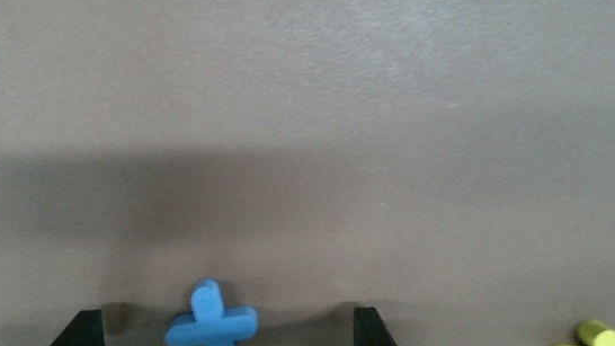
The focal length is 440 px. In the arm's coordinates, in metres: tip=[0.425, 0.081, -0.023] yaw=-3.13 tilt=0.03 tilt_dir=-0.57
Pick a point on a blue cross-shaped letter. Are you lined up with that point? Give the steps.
Blue cross-shaped letter: at (213, 327)
Spot straight below the gripper: (228, 318)
Offset right in the picture ≈ -0.003 m
Offset up in the picture ≈ 0.007 m, after correcting for the viewing angle (in raw pixels, the point is below the landing spot)
Picture right, in the arm's axes = (cos(yaw), sin(yaw)) = (cos(-3.13), sin(-3.13)) = (-1.000, -0.012)
Picture up, in the arm's axes = (-sin(yaw), cos(yaw)) = (0.012, -1.000)
Move = offset right · picture right + offset up · picture up = -0.003 · (-1.000, -0.012) + 0.007 · (0.012, -1.000) = (0.003, -0.007) m
Target = tip + move = (0.425, 0.081) + (0.003, -0.007) = (0.428, 0.074) m
Distance to move = √(0.003² + (-0.007)²) = 0.008 m
Lined up (within 0.02 m)? 0.008 < 0.02, so yes
